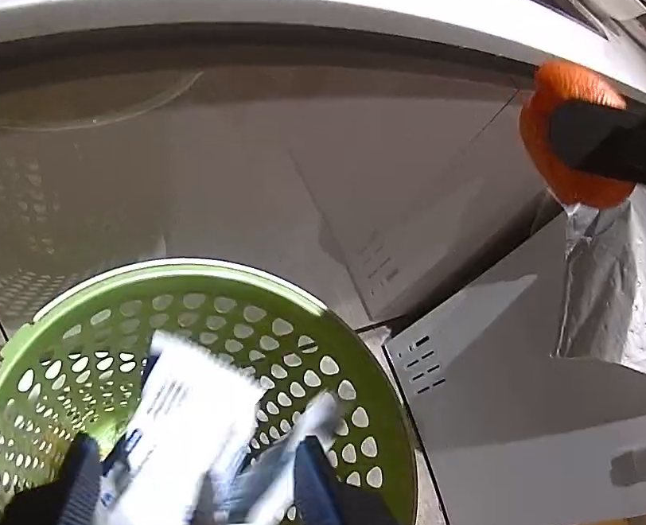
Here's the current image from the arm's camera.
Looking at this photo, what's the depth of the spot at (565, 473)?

77.1 centimetres

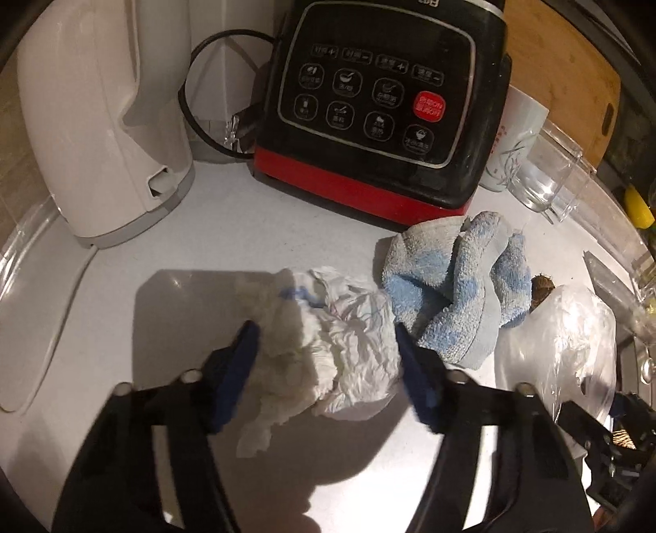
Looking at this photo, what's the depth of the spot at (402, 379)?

9.5 centimetres

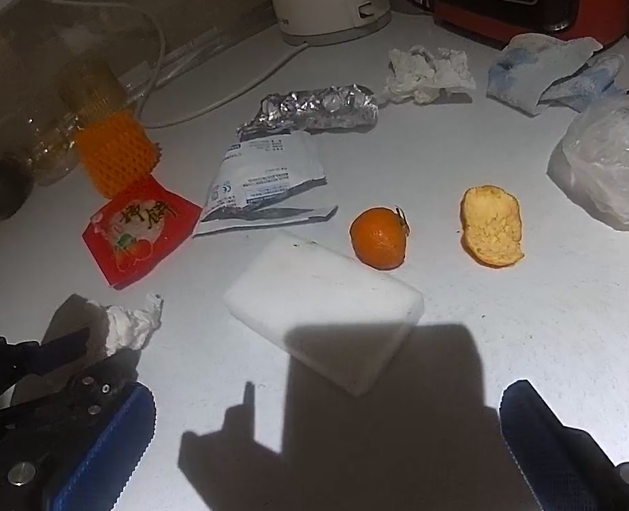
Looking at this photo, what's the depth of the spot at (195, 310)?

26.4 centimetres

